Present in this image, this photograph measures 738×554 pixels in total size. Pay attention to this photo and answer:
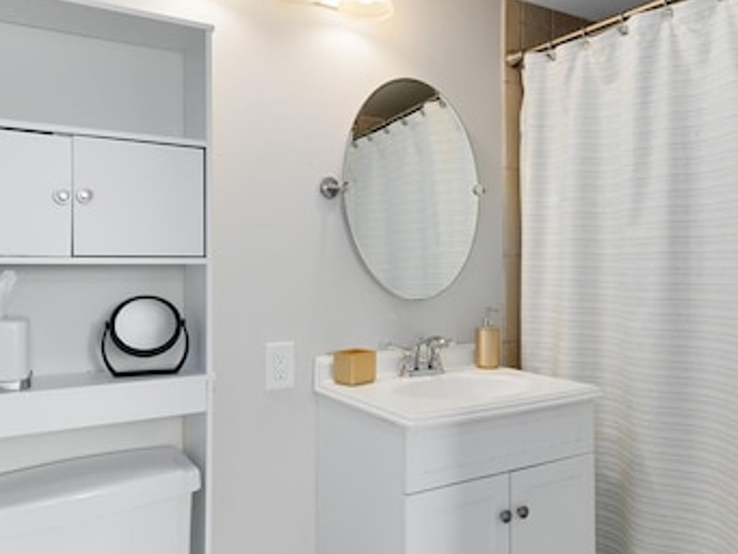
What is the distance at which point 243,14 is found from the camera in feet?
5.55

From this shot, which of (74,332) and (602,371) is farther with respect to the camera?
(602,371)

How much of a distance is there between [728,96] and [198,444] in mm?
1615

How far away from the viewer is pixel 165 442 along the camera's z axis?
160cm

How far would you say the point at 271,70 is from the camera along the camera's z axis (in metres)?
1.73

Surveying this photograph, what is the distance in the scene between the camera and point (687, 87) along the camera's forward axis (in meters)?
1.68

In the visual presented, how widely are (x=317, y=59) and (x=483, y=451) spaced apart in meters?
1.20

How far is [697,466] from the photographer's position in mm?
1666

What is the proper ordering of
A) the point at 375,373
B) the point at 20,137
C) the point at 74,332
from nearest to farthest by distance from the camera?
the point at 20,137
the point at 74,332
the point at 375,373

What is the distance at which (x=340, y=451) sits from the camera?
5.57 ft

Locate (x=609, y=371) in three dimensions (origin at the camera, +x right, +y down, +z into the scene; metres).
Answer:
(0.74, 0.29, 1.89)

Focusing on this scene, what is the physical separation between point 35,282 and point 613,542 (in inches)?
70.6

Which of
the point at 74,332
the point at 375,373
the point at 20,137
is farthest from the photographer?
the point at 375,373

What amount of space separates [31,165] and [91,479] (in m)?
0.69

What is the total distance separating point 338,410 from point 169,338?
496mm

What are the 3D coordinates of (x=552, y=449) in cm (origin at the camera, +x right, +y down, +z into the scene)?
(49, 46, 165)

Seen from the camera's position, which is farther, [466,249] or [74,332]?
[466,249]

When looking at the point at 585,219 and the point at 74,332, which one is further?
the point at 585,219

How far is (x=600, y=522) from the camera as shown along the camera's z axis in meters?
1.94

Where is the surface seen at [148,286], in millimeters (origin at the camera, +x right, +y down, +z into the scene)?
(-572, 24, 1598)

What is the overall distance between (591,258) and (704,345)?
0.43 metres

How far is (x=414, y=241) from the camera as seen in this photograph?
198 centimetres

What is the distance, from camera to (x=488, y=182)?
218 cm
